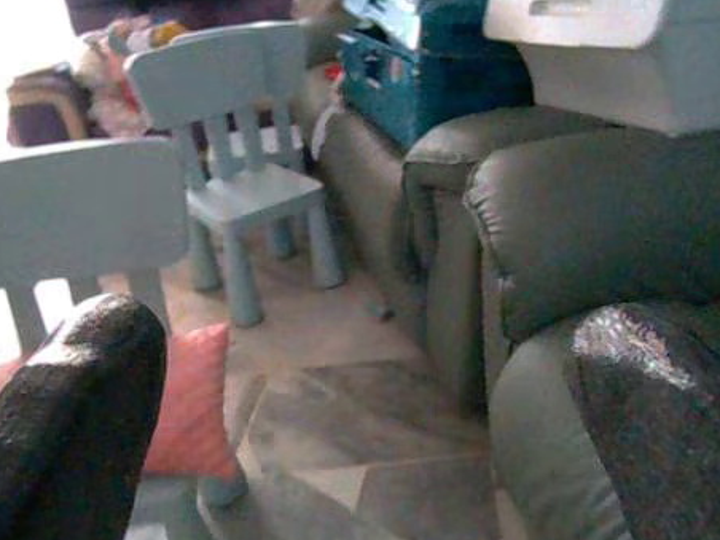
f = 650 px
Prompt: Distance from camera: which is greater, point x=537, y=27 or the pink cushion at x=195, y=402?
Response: Point x=537, y=27

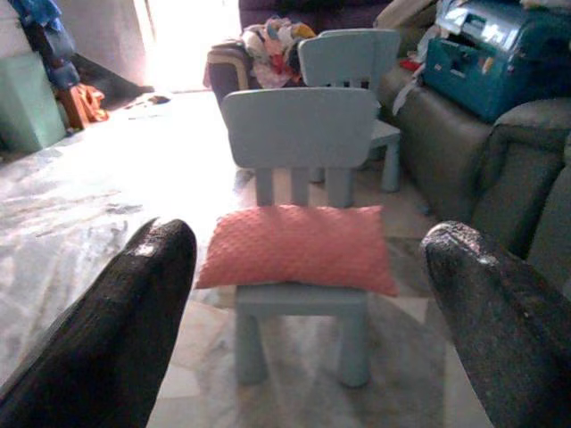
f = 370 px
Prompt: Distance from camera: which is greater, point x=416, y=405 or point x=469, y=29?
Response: Point x=469, y=29

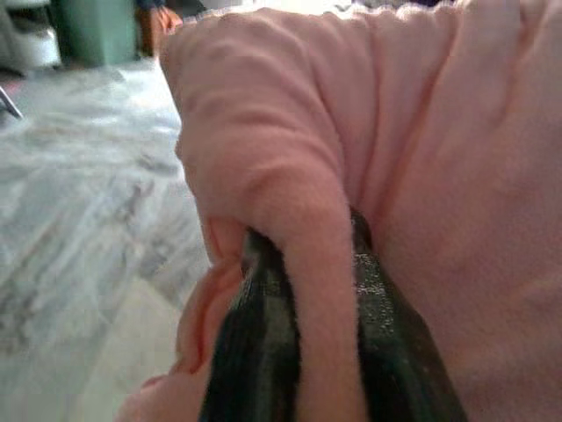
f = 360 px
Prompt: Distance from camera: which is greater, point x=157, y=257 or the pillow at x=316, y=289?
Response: Point x=157, y=257

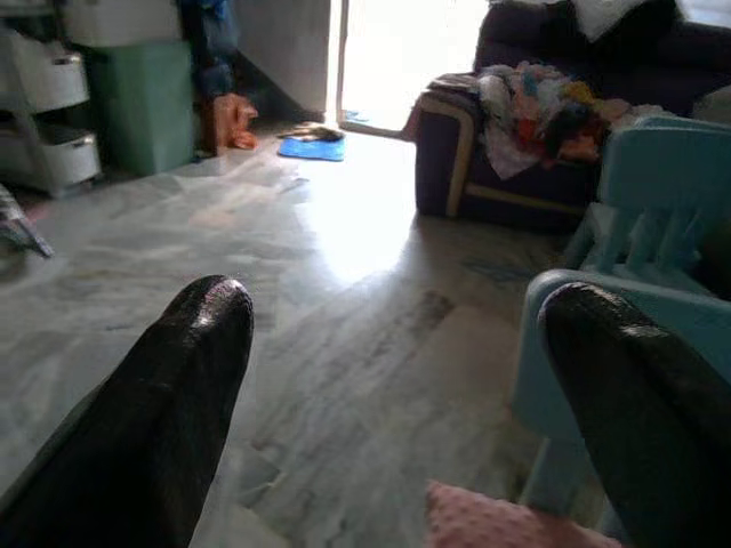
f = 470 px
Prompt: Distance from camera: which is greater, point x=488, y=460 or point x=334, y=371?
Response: Point x=334, y=371

